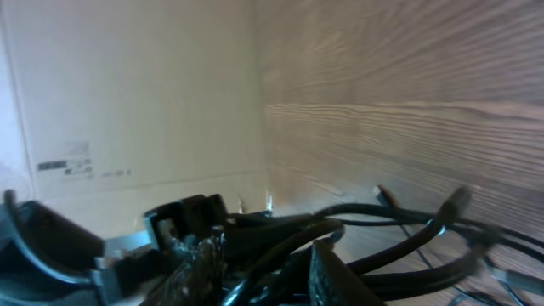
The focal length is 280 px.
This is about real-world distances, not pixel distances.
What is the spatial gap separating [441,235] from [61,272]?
36.4 cm

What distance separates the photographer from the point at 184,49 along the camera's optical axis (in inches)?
32.78

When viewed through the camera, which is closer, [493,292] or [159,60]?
[493,292]

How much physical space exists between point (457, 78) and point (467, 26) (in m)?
0.049

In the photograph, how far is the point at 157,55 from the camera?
0.812m

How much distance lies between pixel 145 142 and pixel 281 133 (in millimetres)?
411

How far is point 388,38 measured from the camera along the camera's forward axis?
14.22 inches

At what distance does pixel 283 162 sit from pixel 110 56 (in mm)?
576

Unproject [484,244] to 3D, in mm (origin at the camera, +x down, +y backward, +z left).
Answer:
(94, -275, -215)

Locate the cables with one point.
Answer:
(399,212)

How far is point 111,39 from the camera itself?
771 millimetres

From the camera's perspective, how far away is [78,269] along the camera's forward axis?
18.1 cm

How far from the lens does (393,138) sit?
37.5 centimetres

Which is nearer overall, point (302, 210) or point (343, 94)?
point (343, 94)

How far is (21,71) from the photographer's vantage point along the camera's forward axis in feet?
2.362

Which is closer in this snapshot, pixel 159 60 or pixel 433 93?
pixel 433 93

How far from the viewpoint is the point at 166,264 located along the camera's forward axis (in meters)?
0.180

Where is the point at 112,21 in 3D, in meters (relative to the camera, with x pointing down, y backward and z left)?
(-0.363, -0.766, 0.441)
